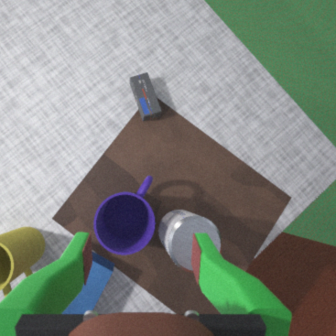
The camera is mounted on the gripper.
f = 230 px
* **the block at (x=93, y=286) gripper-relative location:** 0.077 m left; 0.186 m down; 0.177 m forward
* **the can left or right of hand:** right
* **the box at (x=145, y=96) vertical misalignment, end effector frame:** 0.097 m up
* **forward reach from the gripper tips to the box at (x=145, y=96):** 0.305 m
